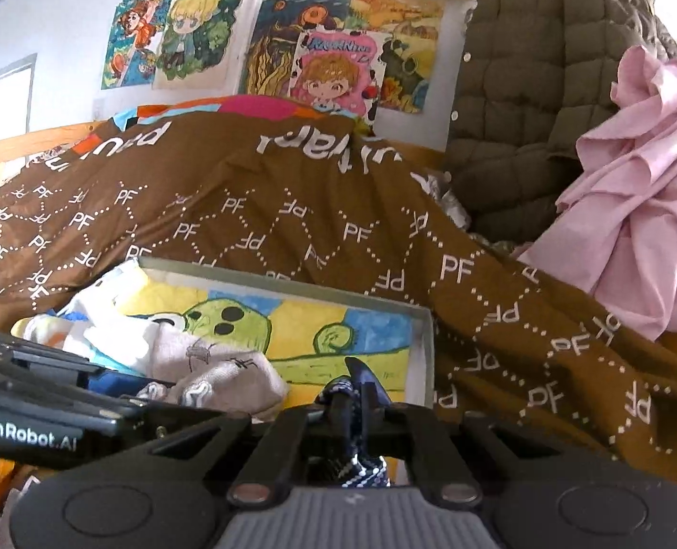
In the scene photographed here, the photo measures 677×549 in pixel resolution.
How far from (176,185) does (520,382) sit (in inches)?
19.09

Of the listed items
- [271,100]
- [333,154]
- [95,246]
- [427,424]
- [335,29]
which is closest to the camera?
[427,424]

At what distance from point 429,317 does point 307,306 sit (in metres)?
0.121

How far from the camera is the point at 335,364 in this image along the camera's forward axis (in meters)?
0.298

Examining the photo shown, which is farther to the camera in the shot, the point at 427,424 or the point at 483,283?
the point at 483,283

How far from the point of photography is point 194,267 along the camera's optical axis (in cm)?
37.5

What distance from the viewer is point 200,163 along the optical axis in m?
0.490

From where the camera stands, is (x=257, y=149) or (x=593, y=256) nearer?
(x=593, y=256)

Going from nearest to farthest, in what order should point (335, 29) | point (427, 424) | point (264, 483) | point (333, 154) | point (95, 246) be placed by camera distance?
point (264, 483)
point (427, 424)
point (95, 246)
point (333, 154)
point (335, 29)

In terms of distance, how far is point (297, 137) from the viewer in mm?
511

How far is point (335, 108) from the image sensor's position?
89.5cm

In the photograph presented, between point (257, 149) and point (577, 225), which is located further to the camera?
point (257, 149)

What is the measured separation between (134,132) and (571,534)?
76.5 centimetres

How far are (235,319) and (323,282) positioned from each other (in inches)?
4.00

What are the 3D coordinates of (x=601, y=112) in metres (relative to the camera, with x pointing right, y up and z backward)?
(0.338, 0.224, -0.332)

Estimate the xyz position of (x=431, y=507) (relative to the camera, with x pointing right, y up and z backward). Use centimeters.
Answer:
(1.4, -3.7, -4.5)

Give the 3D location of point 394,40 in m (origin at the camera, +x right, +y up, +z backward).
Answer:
(0.143, 0.647, -0.805)

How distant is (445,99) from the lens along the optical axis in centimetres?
86.0

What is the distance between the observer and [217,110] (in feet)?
1.899

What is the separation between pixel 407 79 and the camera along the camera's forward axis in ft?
2.785

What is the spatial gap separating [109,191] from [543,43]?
28.78 inches

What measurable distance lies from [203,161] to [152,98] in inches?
27.43

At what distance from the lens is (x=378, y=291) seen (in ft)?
1.236
